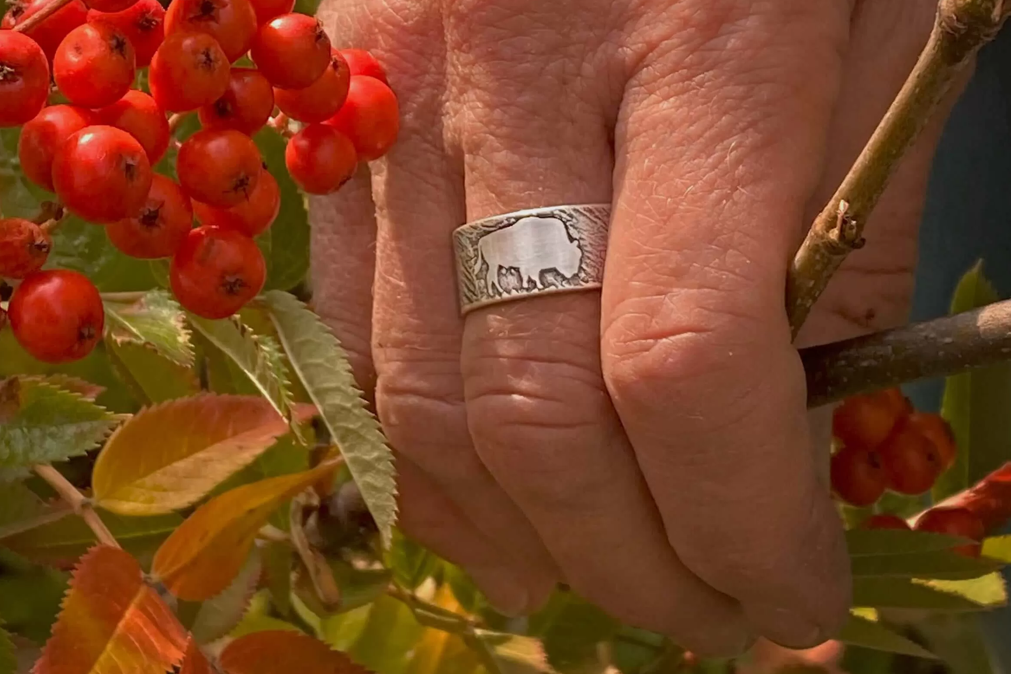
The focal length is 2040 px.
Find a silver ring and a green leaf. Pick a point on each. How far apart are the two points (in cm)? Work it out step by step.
Silver ring: at (531, 253), depth: about 30.1 cm
Green leaf: at (337, 404), depth: about 28.1 cm
Gap in the image plane: about 3.4 cm
Depth gap = 30.1 - 28.1 = 2.0 cm
Distance = sqrt(gap in the image plane^2 + depth gap^2) = sqrt(3.4^2 + 2.0^2) = 3.9 cm
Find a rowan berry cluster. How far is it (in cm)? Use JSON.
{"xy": [94, 90], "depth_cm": 24.9}
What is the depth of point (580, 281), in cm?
30.0
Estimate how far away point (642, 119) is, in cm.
29.5
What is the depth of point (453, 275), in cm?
31.8
